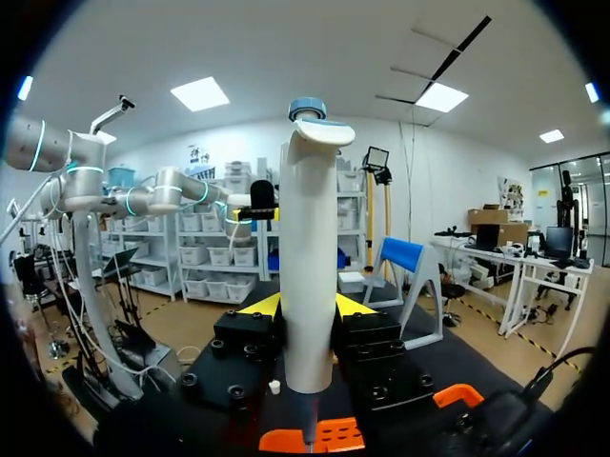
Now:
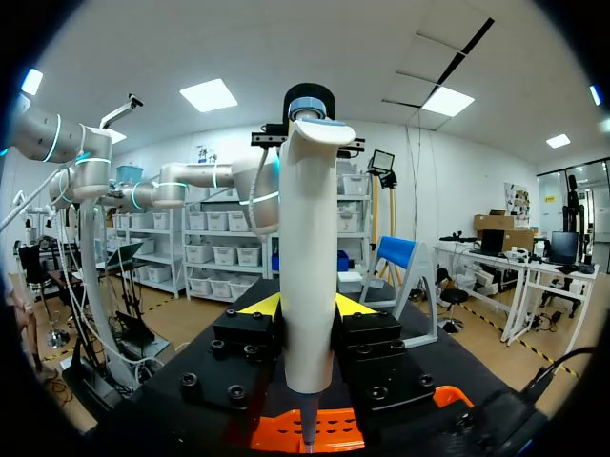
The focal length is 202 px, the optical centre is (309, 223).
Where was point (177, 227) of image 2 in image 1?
[171, 228]
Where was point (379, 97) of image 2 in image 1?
[373, 93]
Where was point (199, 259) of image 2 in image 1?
[195, 261]
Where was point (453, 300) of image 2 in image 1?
[450, 295]
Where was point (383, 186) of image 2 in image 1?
[378, 182]
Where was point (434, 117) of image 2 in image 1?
[427, 113]
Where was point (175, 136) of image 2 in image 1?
[167, 136]
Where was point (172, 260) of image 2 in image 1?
[168, 262]
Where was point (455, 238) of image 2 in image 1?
[450, 233]
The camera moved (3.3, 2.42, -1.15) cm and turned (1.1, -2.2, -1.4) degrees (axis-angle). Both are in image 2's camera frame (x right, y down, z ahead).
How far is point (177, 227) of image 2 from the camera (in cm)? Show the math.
In image 1: (171, 228)
Lens distortion: too large to triangulate
Estimated depth ≈ 256.5 cm
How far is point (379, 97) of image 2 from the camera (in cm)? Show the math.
In image 1: (373, 93)
Lens distortion: too large to triangulate
Estimated depth ≈ 207.8 cm
